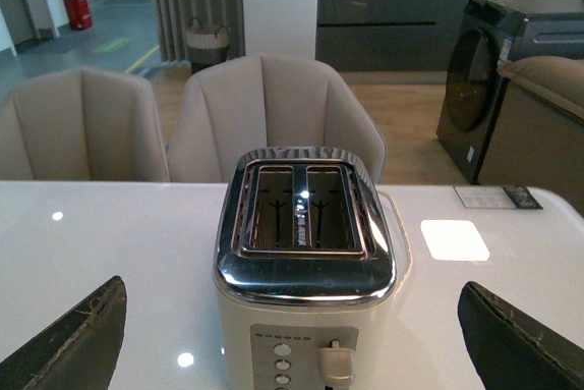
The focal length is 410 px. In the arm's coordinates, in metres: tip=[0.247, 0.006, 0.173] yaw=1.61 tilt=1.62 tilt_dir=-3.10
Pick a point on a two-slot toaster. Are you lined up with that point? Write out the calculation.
Two-slot toaster: at (304, 305)
Spot straight below the gripper: below the picture
Offset right in the picture ≈ 0.021 m
Offset up in the picture ≈ 0.152 m
Picture right, in the arm's axes = (cos(yaw), sin(yaw)) = (cos(1.61), sin(1.61)) = (-0.039, 0.999)
Picture up, in the arm's axes = (-sin(yaw), cos(yaw)) = (-0.999, -0.039)
Move = offset right * picture right + offset up * picture up = 0.021 * (-0.039, 0.999) + 0.152 * (-0.999, -0.039) = (-0.153, 0.015) m
New position = tip + move = (0.247, 0.006) + (-0.153, 0.015) = (0.094, 0.021) m
Distance to move = sqrt((-0.153)^2 + 0.015^2) = 0.154 m
Lined up (within 0.02 m)? 0.154 >= 0.02, so no
